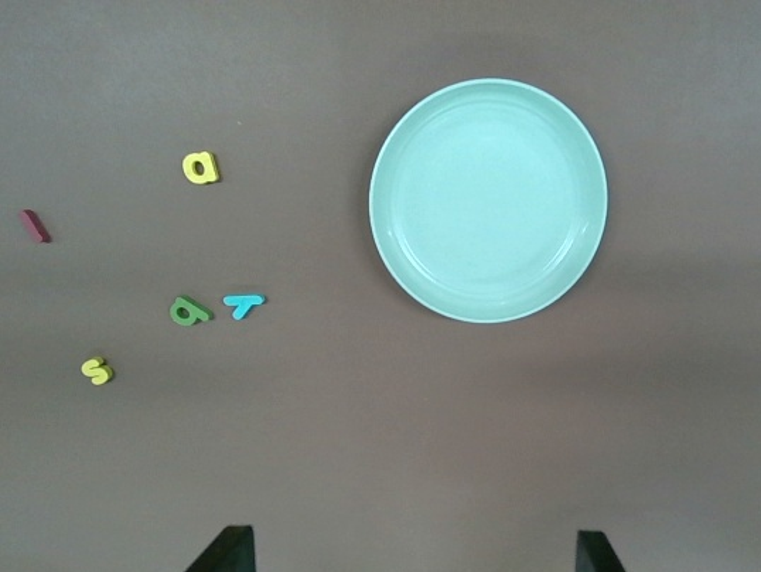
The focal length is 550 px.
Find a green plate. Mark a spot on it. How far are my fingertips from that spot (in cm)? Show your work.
Where the fingertips would meet: at (420, 541), depth ≈ 16.4 cm
Green plate: at (487, 200), depth ≈ 47.3 cm
Ahead = object depth − fingertip depth = 47.3 − 16.4 = 30.9 cm
Right of the fingertips ≈ 3.8 cm
Down from the fingertips ≈ -18.2 cm
Straight-line distance = √(ahead² + right² + down²) = √(30.9² + 3.8² + (-18.2)²) = 36.1 cm
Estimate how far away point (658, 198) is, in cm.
48.1
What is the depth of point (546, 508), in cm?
59.0
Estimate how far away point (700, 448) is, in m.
0.569
